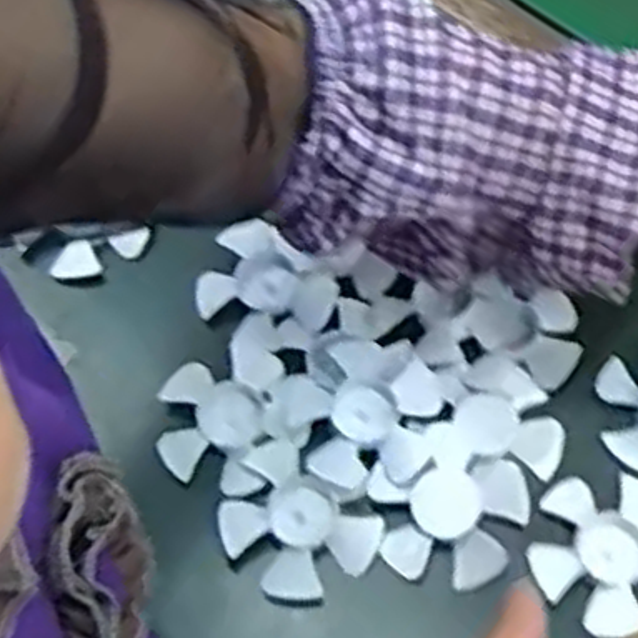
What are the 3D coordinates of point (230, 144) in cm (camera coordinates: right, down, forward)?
(-3.3, -6.5, 40.5)

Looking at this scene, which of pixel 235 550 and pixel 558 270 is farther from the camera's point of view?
pixel 235 550

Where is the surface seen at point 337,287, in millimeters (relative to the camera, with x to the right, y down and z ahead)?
(10, -17, 571)

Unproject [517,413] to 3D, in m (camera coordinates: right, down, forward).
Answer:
(0.096, 0.046, 0.534)

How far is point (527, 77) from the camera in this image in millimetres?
433

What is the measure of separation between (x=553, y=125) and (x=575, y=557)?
0.200 metres

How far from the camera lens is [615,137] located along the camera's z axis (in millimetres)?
431

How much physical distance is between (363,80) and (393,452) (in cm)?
18.9

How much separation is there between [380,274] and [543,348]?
0.099m

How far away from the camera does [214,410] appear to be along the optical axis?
0.538 metres

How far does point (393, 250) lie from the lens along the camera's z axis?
51.4 centimetres

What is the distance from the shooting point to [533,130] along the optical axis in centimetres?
43.2

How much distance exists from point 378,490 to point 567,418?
0.324 ft

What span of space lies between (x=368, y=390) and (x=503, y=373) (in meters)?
0.070

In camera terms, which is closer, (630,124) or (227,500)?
(630,124)

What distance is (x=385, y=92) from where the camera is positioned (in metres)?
0.408

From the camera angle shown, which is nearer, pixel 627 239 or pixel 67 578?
pixel 67 578

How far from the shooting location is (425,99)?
0.413m

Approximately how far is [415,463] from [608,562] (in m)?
0.097

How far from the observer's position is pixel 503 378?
544mm

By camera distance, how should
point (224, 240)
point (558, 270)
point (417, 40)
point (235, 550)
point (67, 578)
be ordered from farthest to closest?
1. point (224, 240)
2. point (235, 550)
3. point (558, 270)
4. point (417, 40)
5. point (67, 578)

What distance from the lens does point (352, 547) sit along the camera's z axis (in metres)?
0.511

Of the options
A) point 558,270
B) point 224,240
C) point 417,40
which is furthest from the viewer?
point 224,240
